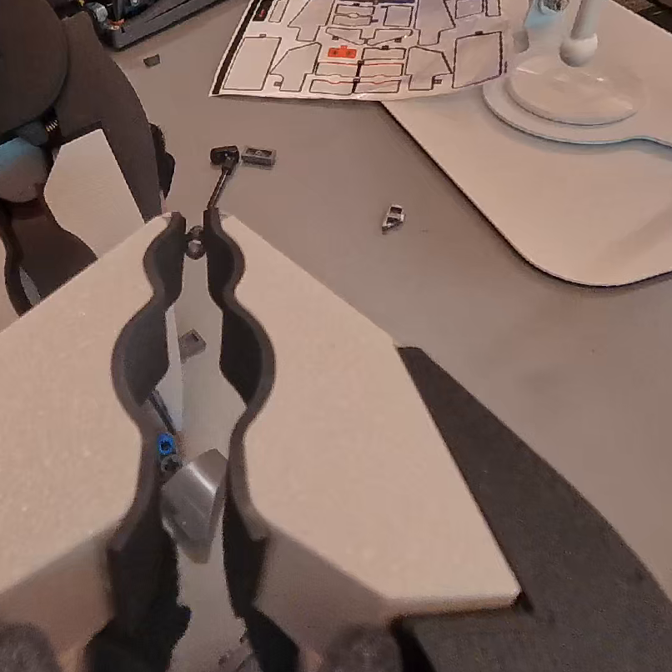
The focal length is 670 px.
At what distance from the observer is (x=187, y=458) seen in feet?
0.755

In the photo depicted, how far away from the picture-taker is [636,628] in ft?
0.233

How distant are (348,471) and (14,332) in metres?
0.050

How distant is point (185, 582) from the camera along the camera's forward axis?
205 millimetres

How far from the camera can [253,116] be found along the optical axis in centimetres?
36.0

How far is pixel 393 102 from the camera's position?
36.4cm

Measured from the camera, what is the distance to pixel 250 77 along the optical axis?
1.238 ft

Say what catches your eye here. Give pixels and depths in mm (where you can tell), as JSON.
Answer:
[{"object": "small black pin", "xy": [194, 245]}, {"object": "sticker sheet", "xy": [366, 37], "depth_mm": 405}]

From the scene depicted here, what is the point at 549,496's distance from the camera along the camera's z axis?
0.082m

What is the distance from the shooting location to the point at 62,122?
18.4 centimetres

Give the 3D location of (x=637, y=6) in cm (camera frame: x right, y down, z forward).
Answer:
(17.5, -20.2, 43.9)

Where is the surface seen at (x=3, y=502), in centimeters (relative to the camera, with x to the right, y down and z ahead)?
(-3.6, 1.8, 6.8)
